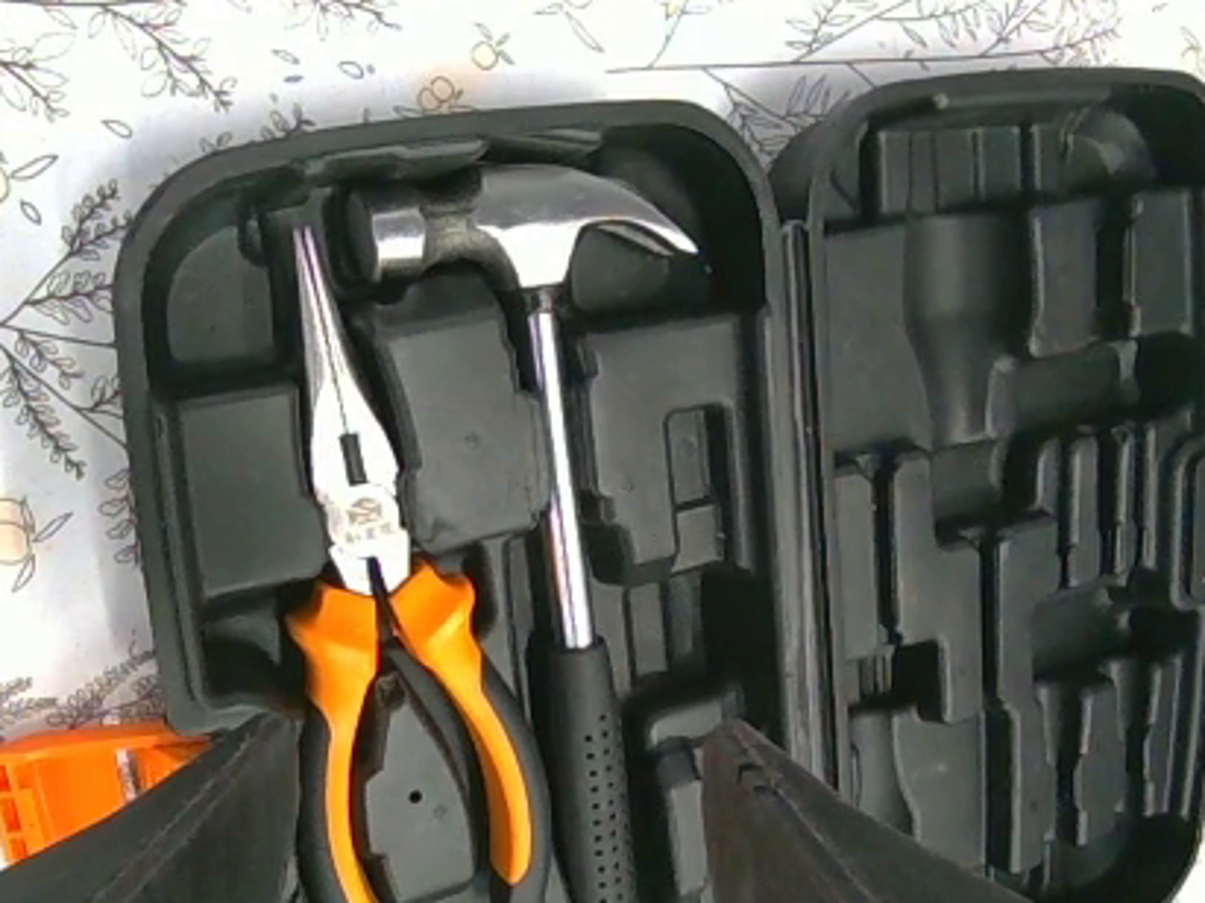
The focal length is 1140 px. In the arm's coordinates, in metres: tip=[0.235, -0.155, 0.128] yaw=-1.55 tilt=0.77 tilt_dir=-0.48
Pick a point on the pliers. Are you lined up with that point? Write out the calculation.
Pliers: at (335, 634)
Going straight down, the gripper lands at: (305, 592)
Gap right in the picture ≈ 0.006 m
Gap up in the picture ≈ -0.009 m
Picture right, in the arm's axes = (cos(yaw), sin(yaw)) = (cos(-1.55), sin(-1.55)) = (0.021, -1.000)
Picture up, in the arm's axes = (-sin(yaw), cos(yaw)) = (1.000, 0.021)
Move = gap right * picture right + gap up * picture up = 0.006 * (0.021, -1.000) + (-0.009) * (1.000, 0.021) = (-0.009, -0.006) m
New position = tip + move = (0.235, -0.155) + (-0.009, -0.006) = (0.226, -0.161) m
Distance to move = sqrt((-0.009)^2 + (-0.006)^2) = 0.011 m
Lined up (within 0.02 m)? 0.011 < 0.02, so yes
